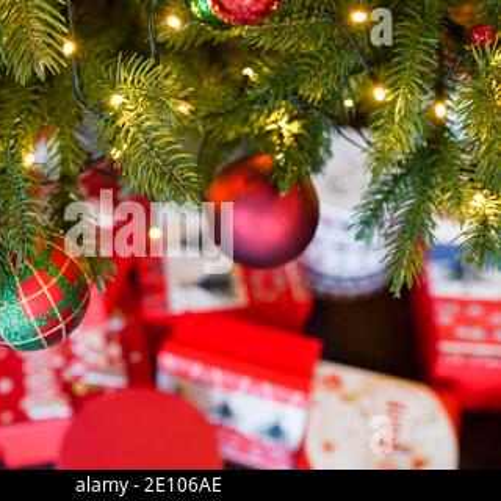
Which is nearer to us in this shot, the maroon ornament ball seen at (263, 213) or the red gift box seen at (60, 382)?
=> The maroon ornament ball
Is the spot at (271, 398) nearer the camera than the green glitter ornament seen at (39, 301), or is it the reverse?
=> The green glitter ornament seen at (39, 301)
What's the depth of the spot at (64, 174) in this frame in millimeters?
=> 833 mm
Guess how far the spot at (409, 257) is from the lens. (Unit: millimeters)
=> 778 mm
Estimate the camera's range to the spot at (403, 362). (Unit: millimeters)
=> 1264 mm
